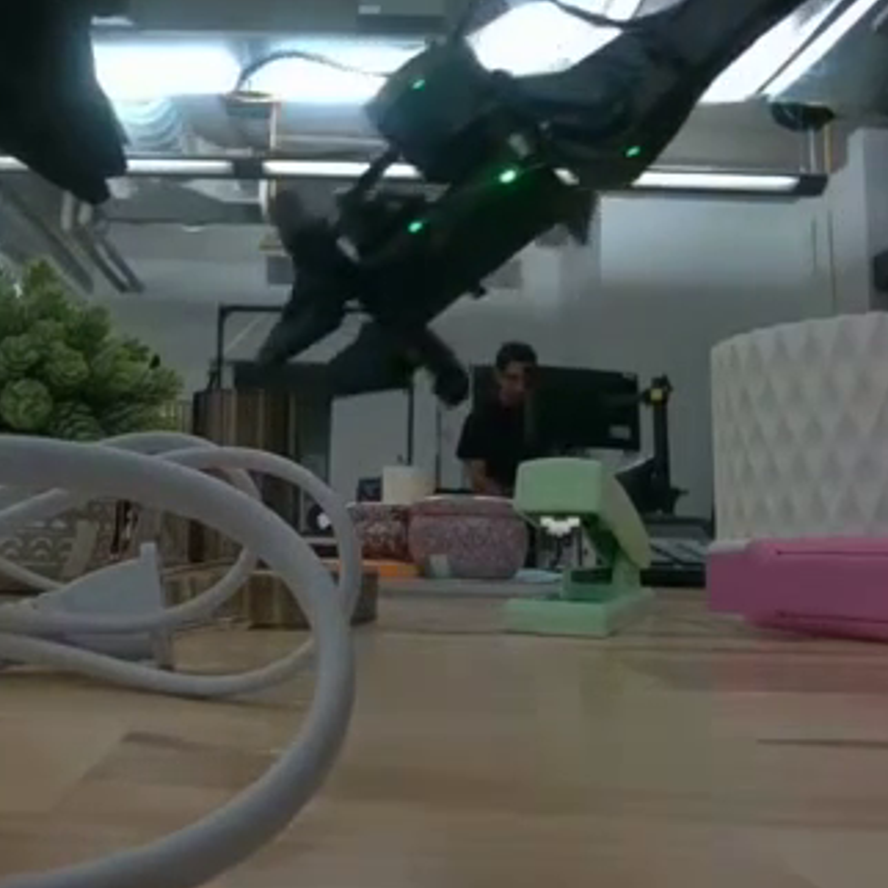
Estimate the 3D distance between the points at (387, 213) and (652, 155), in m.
0.158
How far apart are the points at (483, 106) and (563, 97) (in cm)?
5.7
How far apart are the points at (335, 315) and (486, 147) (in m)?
0.139
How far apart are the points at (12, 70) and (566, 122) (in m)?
0.288
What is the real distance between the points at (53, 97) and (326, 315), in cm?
20.3
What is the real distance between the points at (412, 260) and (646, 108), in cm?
14.8
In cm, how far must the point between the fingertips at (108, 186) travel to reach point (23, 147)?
4.4
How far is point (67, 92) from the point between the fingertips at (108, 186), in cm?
4.4
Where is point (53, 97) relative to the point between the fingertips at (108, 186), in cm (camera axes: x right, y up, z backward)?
-1.6, 2.8, 3.2
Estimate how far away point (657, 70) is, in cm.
47.9
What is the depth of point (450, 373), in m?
0.584
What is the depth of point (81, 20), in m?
0.387
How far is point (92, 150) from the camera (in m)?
0.393
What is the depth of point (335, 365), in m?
0.603
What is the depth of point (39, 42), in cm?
38.5
